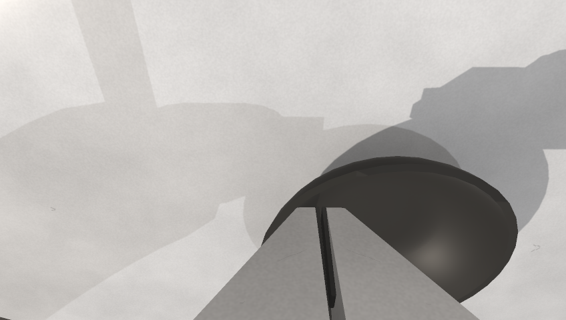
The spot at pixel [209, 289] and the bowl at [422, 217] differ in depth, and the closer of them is the bowl at [422, 217].
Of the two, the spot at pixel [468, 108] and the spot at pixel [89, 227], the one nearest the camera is the spot at pixel [468, 108].
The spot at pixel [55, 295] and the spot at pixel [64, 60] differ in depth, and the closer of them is the spot at pixel [64, 60].
